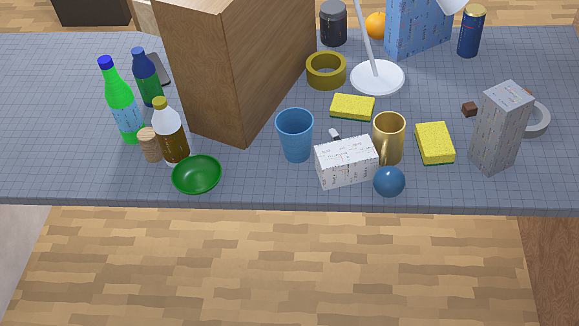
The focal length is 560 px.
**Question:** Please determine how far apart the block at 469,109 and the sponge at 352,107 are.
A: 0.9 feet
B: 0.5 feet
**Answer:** A: 0.9 feet

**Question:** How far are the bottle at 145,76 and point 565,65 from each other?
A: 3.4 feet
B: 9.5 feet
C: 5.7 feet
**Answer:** A: 3.4 feet

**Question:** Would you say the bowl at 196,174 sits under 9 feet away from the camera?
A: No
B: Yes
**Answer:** B: Yes

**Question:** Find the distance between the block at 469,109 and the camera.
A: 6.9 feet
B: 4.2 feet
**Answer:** B: 4.2 feet

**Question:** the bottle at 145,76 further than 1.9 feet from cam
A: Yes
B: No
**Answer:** A: Yes

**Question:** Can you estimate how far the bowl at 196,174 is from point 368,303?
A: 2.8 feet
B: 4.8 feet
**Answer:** A: 2.8 feet

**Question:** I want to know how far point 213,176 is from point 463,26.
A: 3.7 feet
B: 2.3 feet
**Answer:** B: 2.3 feet

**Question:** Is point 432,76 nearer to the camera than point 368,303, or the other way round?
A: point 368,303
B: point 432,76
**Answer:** B: point 432,76

